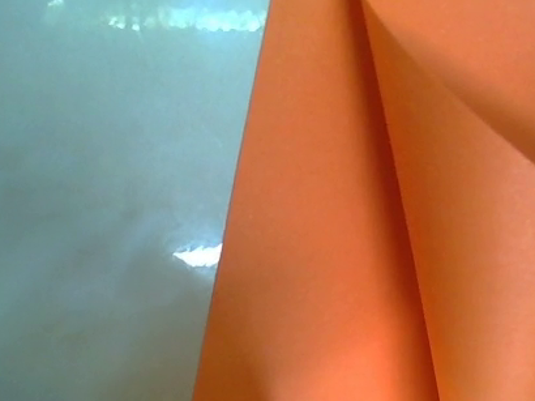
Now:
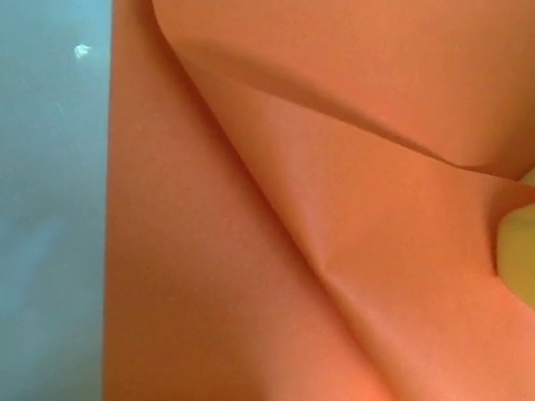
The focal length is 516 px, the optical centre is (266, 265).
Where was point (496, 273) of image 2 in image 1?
moved
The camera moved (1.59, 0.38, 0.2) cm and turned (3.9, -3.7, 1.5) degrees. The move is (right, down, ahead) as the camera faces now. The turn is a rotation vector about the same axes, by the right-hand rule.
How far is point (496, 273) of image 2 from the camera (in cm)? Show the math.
In image 1: it moved, so can't triangulate
Estimated depth ≈ 10.3 cm
